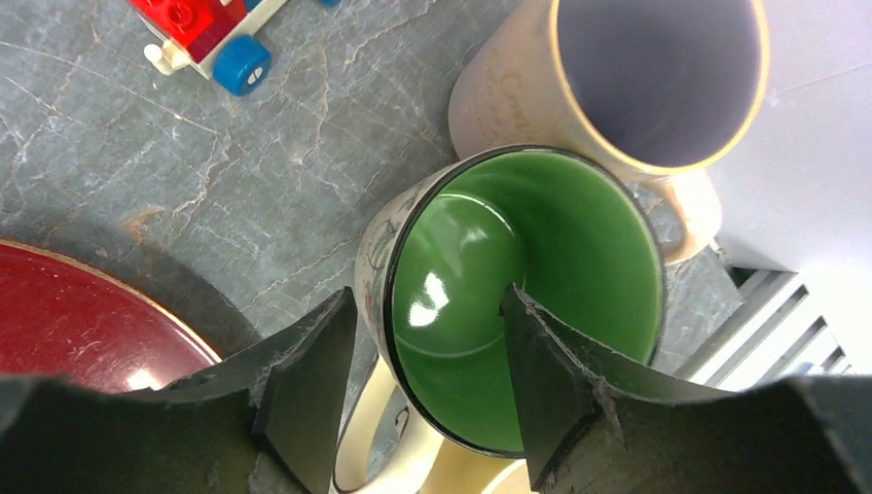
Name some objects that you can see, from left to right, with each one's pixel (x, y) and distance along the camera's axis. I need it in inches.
1. red bowl: [60, 314], 7.9 in
2. toy car: [215, 38], 7.3 in
3. beige mug: [653, 93], 7.7 in
4. white slatted rack: [779, 329], 12.3 in

